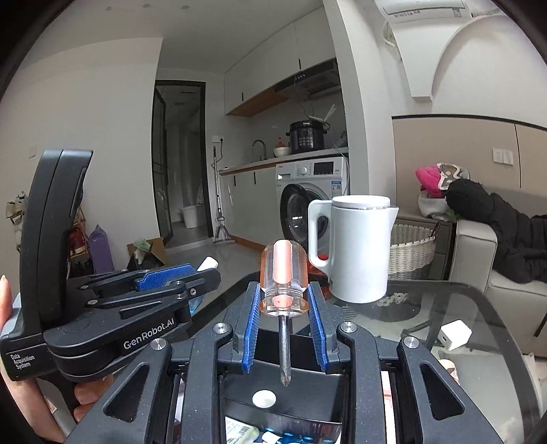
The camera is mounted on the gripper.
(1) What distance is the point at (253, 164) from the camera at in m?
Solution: About 1.892 meters.
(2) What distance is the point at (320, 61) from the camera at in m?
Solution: About 1.196 meters.
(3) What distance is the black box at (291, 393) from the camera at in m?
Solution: About 0.217 meters.
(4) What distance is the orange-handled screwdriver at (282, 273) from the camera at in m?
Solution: About 0.112 meters.
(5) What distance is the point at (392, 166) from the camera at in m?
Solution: About 1.318 meters.
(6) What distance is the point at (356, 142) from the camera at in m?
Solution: About 1.055 meters.
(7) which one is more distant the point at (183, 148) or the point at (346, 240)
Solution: The point at (183, 148).
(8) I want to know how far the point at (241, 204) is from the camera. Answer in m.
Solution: About 2.225 meters.
